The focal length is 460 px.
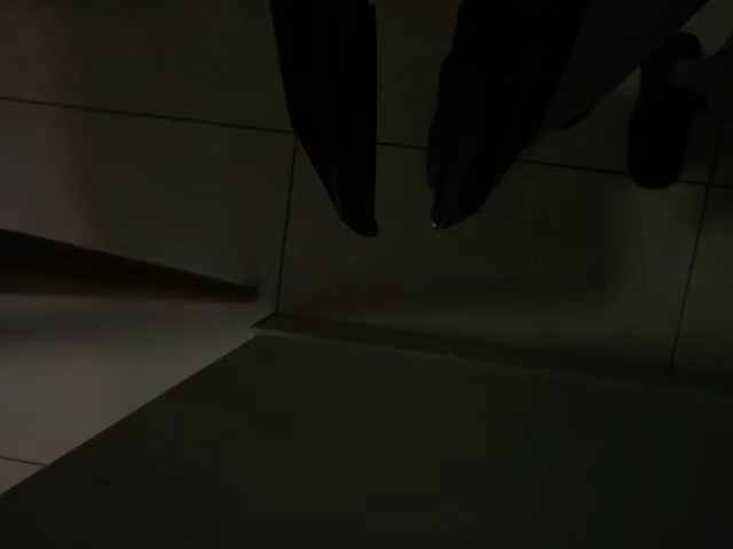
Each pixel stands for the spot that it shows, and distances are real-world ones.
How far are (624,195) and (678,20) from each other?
1.950ft

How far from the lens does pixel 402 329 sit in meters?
0.65

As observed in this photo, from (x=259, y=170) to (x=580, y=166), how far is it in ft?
1.44

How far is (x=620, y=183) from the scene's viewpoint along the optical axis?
1.984 ft

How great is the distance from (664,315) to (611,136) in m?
0.26

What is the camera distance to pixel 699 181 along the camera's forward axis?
59.3cm

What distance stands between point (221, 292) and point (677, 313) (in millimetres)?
624

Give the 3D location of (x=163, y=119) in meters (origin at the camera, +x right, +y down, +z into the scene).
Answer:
(-0.293, -0.235, 0.649)

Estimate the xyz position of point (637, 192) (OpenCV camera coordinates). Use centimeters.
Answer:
(36.3, -12.1, 60.5)

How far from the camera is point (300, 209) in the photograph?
0.65 m

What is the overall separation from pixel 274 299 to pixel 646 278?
1.722ft

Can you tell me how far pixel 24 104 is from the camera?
0.68 meters

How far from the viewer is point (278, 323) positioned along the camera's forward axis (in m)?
0.64

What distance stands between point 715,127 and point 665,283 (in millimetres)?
209

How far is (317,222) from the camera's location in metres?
0.65

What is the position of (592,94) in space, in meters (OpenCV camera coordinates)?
(0.041, -0.035, 0.083)

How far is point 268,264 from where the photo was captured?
658 mm

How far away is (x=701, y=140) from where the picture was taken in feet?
1.92
